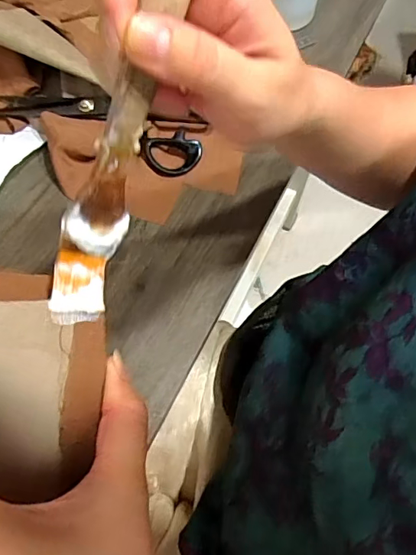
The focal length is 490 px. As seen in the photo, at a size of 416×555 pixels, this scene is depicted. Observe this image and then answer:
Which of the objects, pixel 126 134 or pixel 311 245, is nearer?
pixel 126 134

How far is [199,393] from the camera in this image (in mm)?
477

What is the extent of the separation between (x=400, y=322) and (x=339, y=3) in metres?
0.529

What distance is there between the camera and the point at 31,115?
0.478 m

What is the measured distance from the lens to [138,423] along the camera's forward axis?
0.202 meters

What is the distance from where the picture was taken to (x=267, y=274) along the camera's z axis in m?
1.232

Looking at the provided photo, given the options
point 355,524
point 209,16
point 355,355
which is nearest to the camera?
point 209,16

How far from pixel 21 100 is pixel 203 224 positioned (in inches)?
9.39

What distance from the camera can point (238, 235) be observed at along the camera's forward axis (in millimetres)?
435

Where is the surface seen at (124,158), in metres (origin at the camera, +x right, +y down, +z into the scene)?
(-0.034, -0.049, 0.192)

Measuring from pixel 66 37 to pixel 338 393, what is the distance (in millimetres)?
440

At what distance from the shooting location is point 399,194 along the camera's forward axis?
38.8 centimetres

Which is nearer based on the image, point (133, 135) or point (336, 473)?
point (133, 135)

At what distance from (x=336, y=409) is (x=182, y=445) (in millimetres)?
236

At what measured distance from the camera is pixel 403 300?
0.255 meters

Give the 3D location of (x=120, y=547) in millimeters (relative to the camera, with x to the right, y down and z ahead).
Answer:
(-31, 93, 174)

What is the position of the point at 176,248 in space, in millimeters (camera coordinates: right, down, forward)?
(-29, -27, 432)

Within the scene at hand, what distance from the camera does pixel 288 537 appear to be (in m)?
0.303

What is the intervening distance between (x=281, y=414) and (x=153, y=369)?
0.100m

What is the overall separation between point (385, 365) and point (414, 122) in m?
0.186

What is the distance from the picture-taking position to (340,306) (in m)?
0.341

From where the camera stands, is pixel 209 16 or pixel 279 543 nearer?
pixel 209 16

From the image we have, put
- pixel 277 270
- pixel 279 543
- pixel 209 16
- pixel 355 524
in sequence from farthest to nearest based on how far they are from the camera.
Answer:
pixel 277 270
pixel 279 543
pixel 355 524
pixel 209 16
